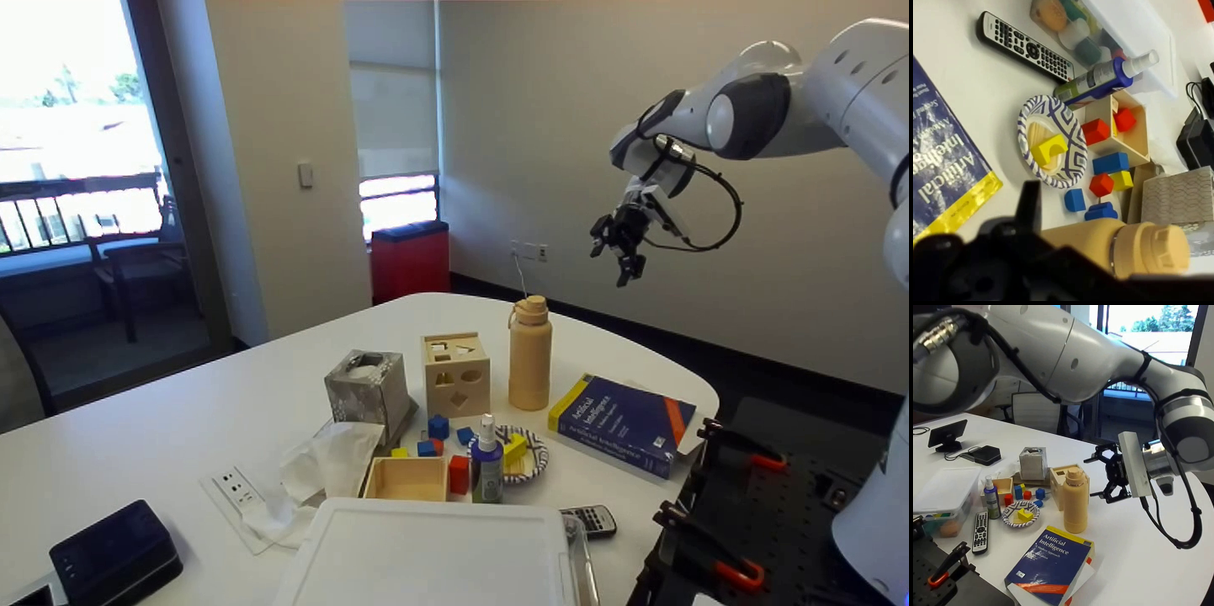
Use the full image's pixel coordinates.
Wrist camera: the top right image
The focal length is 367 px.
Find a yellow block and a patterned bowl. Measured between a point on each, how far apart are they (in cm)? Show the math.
Yellow block: at (1049, 150), depth ≈ 56.5 cm
Patterned bowl: at (1074, 164), depth ≈ 61.6 cm
Difference in the image plane ≈ 4.6 cm
Depth difference = 61.6 − 56.5 = 5.1 cm
Distance = √(difference in the image plane² + depth difference²) = √(4.6² + 5.1²) = 6.9 cm
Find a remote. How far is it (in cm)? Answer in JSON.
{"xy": [1029, 49], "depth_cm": 61.6}
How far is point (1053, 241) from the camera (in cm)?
37.1
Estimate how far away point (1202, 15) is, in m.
1.673
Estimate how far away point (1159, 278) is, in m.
0.097
